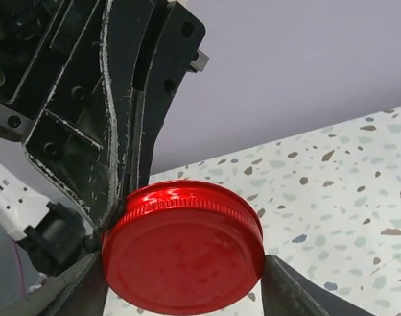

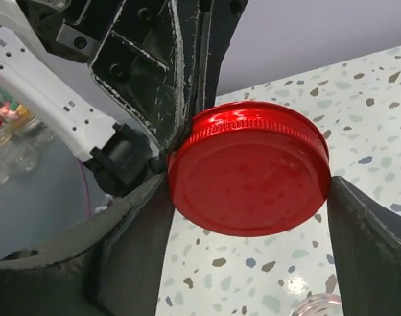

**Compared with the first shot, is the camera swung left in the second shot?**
yes

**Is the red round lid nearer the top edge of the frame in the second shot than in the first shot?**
yes

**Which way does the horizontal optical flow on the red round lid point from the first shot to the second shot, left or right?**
right

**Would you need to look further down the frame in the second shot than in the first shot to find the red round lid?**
no

